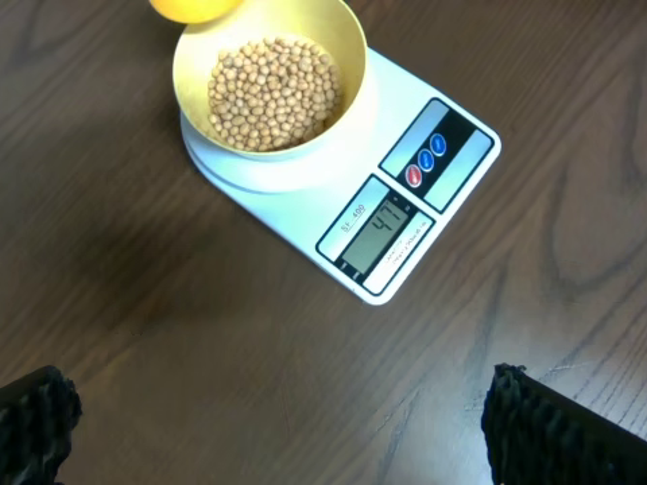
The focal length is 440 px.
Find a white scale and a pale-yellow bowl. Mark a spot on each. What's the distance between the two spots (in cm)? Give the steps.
White scale: pixel (359, 201), depth ~ 30.3 cm
Pale-yellow bowl: pixel (321, 20), depth ~ 28.5 cm
Gap across the image ~ 12.0 cm
Depth gap = 30.3 - 28.5 = 1.8 cm
Distance = sqrt(gap across the image**2 + depth gap**2) = sqrt(12.0**2 + 1.8**2) = 12.1 cm
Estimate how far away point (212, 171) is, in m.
0.306
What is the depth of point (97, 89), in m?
0.370
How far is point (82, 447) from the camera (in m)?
0.308
